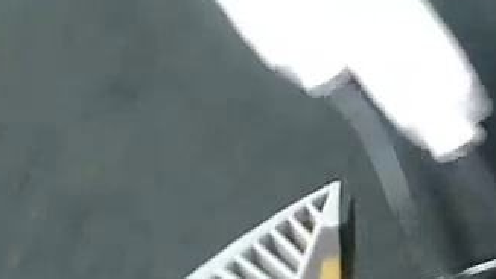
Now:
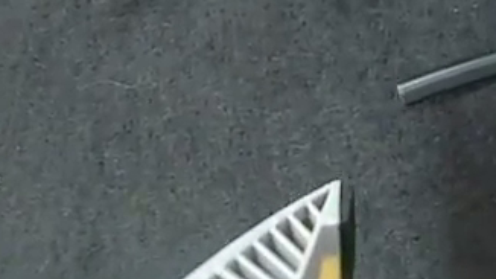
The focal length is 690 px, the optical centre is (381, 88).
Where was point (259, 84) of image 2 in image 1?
out of view
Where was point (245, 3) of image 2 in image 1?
out of view
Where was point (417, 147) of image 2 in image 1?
out of view
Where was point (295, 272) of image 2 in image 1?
on the gripper
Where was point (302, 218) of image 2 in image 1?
on the gripper
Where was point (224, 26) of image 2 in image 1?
out of view
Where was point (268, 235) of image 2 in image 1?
on the gripper
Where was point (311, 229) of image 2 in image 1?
on the gripper
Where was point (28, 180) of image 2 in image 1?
out of view
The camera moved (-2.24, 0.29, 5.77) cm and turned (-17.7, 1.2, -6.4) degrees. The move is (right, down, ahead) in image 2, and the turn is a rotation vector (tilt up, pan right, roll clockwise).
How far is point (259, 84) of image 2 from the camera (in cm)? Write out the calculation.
In image 1: out of view, so can't triangulate
Depth ≈ 16.3 cm
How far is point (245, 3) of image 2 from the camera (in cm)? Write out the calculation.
In image 1: out of view, so can't triangulate
Depth ≈ 16.6 cm
